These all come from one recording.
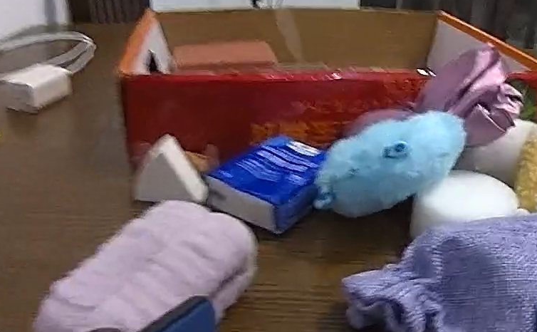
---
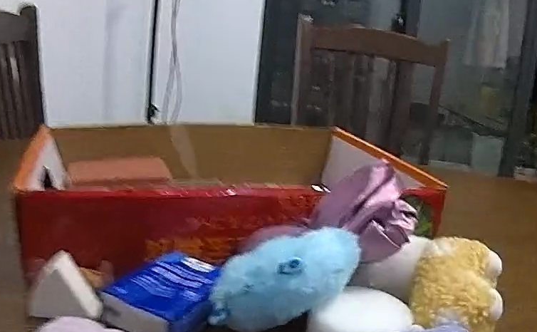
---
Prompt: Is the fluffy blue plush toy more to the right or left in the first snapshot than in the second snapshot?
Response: right

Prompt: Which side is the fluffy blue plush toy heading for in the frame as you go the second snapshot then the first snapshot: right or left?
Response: right

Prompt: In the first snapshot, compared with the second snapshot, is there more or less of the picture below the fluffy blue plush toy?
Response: more

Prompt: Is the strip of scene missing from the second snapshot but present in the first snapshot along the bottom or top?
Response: bottom

